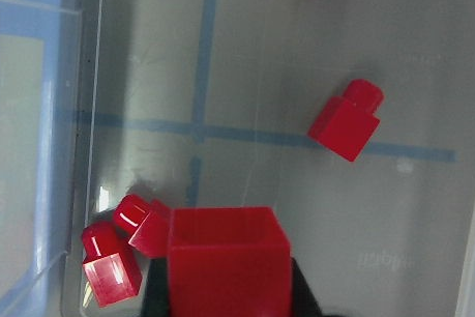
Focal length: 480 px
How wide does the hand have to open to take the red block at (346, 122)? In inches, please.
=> 1.5 inches
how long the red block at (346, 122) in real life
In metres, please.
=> 0.056 metres
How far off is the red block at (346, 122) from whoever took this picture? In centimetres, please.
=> 33.7 centimetres
